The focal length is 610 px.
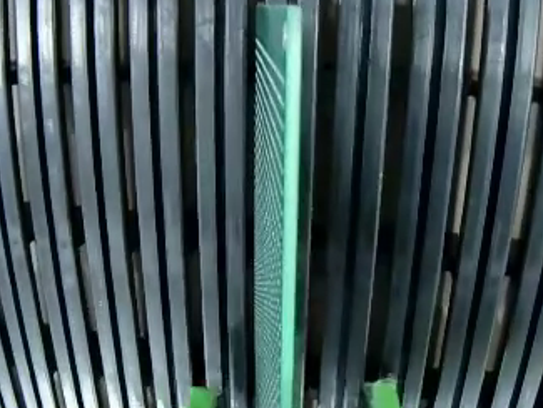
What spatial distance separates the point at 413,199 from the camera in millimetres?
135

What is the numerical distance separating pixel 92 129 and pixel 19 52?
0.091ft

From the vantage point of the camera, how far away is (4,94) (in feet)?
0.47

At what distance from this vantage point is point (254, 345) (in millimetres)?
156

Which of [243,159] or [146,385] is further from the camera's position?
[146,385]

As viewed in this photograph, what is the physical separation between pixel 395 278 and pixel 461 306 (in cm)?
1.8

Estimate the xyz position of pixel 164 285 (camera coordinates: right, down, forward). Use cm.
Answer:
(-2.8, 2.1, 15.5)

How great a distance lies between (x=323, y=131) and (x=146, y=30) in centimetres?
4.7

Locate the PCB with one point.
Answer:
(278,229)

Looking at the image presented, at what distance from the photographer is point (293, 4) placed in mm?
128

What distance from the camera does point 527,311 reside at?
138 millimetres

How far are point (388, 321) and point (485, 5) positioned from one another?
0.258ft

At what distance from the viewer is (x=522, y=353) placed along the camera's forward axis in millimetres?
142

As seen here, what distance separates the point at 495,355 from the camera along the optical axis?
5.83 inches

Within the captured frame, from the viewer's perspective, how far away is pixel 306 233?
0.14 metres

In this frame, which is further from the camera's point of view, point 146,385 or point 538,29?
point 146,385

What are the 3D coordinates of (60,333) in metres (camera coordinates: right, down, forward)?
(-0.061, 0.036, 0.164)
